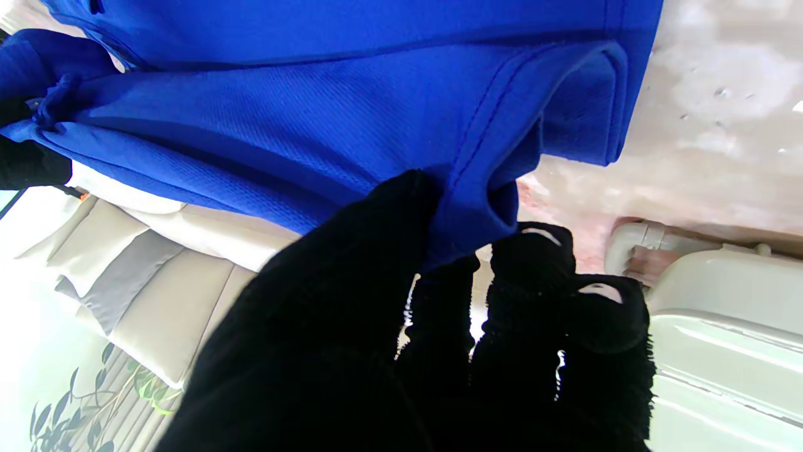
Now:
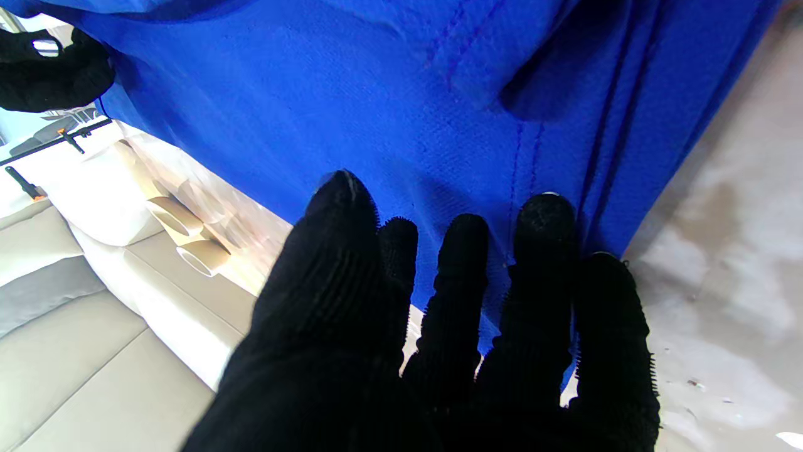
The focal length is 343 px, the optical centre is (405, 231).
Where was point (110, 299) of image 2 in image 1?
[192, 254]
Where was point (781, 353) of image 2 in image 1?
[782, 19]
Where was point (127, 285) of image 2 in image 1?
[199, 239]
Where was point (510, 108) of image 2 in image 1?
moved
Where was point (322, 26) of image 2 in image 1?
out of view
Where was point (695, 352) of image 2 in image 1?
[712, 55]
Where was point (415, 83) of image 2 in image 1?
out of view
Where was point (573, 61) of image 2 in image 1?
moved
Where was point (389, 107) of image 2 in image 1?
out of view
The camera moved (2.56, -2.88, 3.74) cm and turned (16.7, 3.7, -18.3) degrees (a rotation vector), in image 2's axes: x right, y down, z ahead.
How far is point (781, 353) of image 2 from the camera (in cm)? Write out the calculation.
Match in image 1: (782, 19)
Lens distortion: too large to triangulate
Depth ≈ 9.5 cm
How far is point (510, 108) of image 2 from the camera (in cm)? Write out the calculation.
Match in image 1: it moved, so can't triangulate
Depth ≈ 10.3 cm
